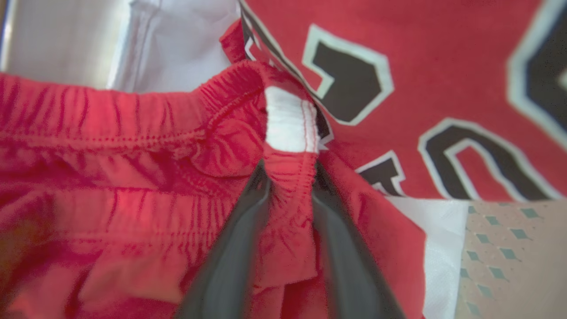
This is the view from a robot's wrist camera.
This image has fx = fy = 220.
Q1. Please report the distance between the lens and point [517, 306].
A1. Approx. 102mm

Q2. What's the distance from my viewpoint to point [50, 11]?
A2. Approx. 81mm

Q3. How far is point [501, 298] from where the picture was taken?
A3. Approx. 110mm

